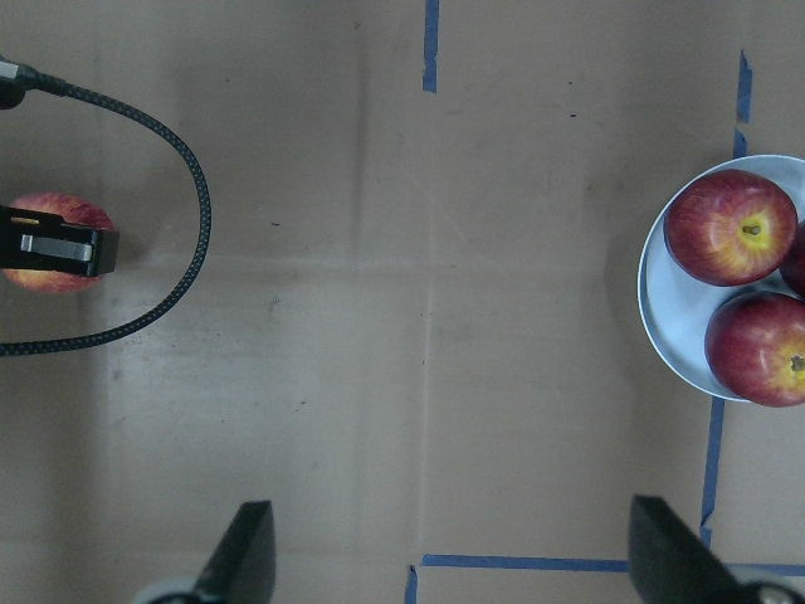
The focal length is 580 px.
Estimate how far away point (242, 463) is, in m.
0.47
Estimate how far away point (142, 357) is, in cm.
45.9
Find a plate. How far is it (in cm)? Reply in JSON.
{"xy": [677, 305], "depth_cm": 44.5}
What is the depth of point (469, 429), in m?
0.46
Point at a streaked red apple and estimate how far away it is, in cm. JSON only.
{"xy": [756, 332], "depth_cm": 39.6}
